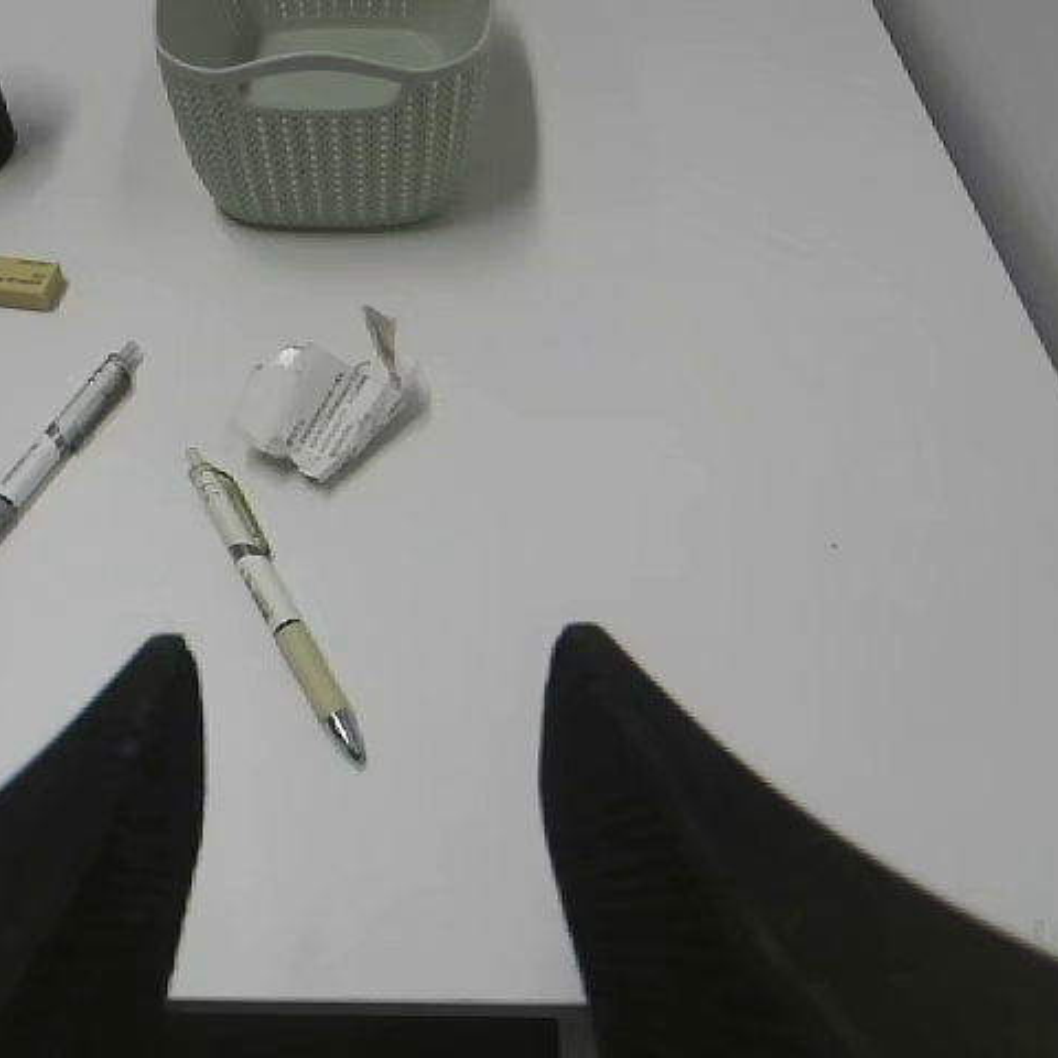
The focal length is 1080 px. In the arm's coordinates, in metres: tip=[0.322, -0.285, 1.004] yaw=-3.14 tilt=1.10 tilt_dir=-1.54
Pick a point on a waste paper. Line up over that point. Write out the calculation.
Waste paper: pixel (331, 408)
Where the gripper would land: below the picture
Offset right in the picture ≈ -0.023 m
Offset up in the picture ≈ 0.234 m
Picture right, in the arm's axes = (cos(yaw), sin(yaw)) = (cos(-3.14), sin(-3.14)) = (-1.000, -0.002)
Picture up, in the arm's axes = (-sin(yaw), cos(yaw)) = (0.002, -1.000)
Move = offset right * picture right + offset up * picture up = -0.023 * (-1.000, -0.002) + 0.234 * (0.002, -1.000) = (0.023, -0.234) m
New position = tip + move = (0.322, -0.285) + (0.023, -0.234) = (0.345, -0.519) m
Length of the move = sqrt(0.023^2 + (-0.234)^2) = 0.235 m
Already lined up (within 0.02 m)? 0.235 >= 0.02, so no
